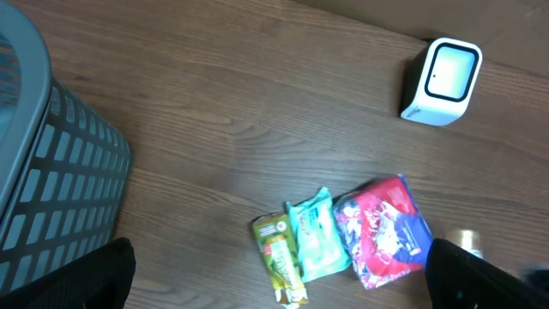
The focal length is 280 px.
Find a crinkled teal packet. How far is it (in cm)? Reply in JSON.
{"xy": [324, 258], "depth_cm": 43.1}
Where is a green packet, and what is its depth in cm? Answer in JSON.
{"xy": [271, 227], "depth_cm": 41.6}
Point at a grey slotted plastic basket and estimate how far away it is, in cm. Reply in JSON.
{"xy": [65, 154], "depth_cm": 24.9}
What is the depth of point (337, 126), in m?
0.493
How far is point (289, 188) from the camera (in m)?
0.470
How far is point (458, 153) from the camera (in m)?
0.503
